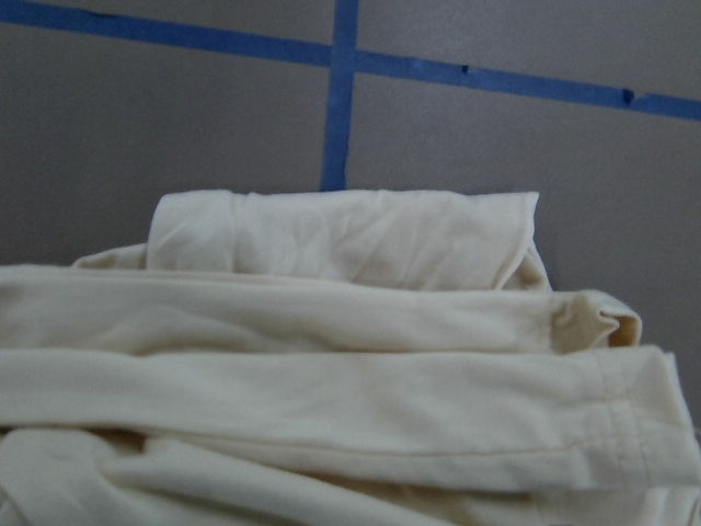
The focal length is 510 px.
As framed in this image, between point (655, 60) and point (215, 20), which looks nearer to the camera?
point (215, 20)

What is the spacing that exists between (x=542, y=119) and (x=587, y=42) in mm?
47

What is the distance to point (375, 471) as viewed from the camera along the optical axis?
156mm

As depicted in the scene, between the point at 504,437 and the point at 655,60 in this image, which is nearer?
the point at 504,437

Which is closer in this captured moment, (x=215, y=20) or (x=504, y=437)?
(x=504, y=437)

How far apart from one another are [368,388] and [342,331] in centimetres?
2.1

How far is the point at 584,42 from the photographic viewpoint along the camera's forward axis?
228 millimetres

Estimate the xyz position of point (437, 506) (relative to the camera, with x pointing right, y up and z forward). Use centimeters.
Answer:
(2.7, -7.9, 16.2)

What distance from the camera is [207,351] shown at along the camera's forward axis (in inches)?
6.51

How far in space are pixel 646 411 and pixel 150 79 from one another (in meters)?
0.20

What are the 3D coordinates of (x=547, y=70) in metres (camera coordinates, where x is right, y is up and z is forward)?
(0.085, 0.084, 0.222)

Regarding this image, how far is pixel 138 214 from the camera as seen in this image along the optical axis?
0.603ft

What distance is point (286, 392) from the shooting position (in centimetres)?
16.3

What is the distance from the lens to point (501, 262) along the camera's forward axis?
0.19m

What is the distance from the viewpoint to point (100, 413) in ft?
0.49

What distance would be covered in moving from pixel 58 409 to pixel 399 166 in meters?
0.14

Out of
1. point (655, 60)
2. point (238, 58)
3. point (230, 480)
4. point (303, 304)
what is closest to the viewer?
point (230, 480)

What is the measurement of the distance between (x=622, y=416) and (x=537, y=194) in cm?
8.5

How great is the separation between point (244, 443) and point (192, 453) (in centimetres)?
1.5

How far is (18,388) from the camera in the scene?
0.485 feet

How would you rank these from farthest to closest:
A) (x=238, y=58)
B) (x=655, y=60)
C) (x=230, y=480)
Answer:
(x=655, y=60)
(x=238, y=58)
(x=230, y=480)

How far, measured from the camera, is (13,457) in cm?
14.5

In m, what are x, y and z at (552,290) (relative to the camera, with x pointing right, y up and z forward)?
(0.079, -0.012, 0.200)
